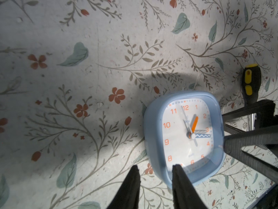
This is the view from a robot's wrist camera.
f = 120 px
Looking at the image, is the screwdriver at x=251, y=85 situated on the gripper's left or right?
right
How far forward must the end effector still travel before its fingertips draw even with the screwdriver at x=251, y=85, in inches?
~5.2 in
